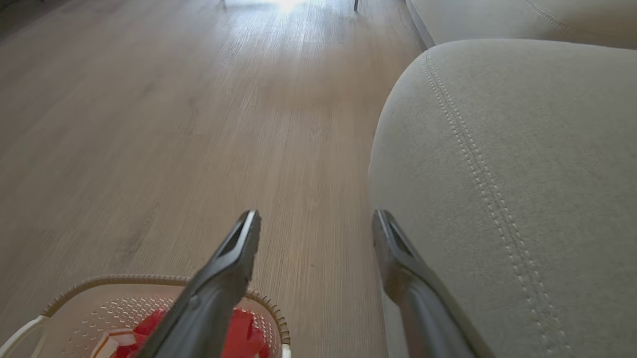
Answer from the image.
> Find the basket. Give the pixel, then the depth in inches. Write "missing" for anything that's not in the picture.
(91, 287), 12.9 in
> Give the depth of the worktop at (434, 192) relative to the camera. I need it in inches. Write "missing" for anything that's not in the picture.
missing
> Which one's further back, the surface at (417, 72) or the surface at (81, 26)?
the surface at (81, 26)
